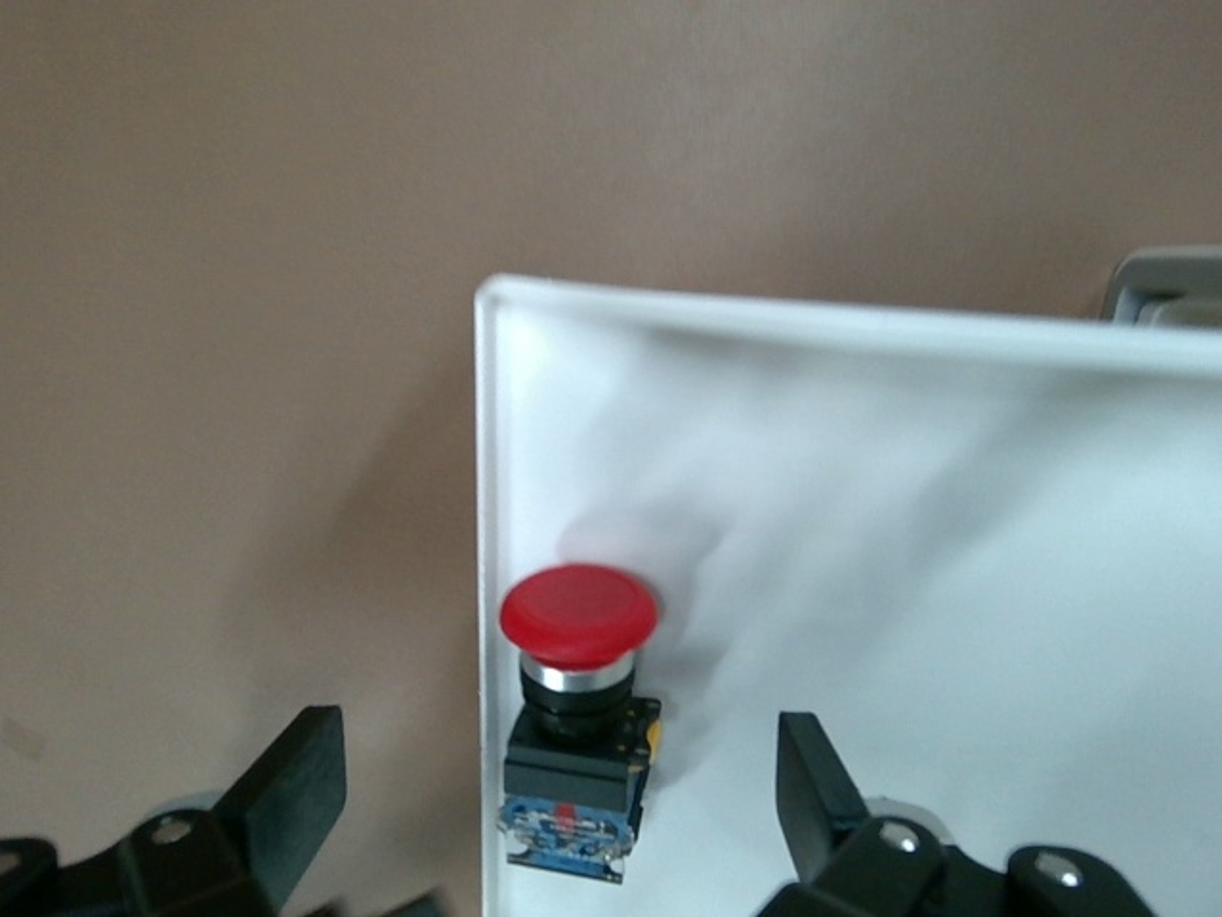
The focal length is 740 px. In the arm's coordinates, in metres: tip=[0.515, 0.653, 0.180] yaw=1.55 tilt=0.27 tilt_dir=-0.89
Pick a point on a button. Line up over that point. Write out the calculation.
Button: at (577, 717)
Where the gripper would land: (590, 675)
Offset right in the image ≈ -0.005 m
Offset up in the image ≈ -0.015 m
Image right, in the arm's axes = (cos(yaw), sin(yaw)) = (cos(1.55), sin(1.55)) = (0.021, 1.000)
Image up, in the arm's axes = (-sin(yaw), cos(yaw)) = (-1.000, 0.021)
Move = offset right × image right + offset up × image up = -0.005 × (0.021, 1.000) + (-0.015) × (-1.000, 0.021) = (0.015, -0.005) m
New position = tip + move = (0.515, 0.653) + (0.015, -0.005) = (0.530, 0.648) m
Distance to move = √(0.015² + (-0.005)²) = 0.016 m
Lined up before moving (within 0.02 m)? 0.016 < 0.02, so yes
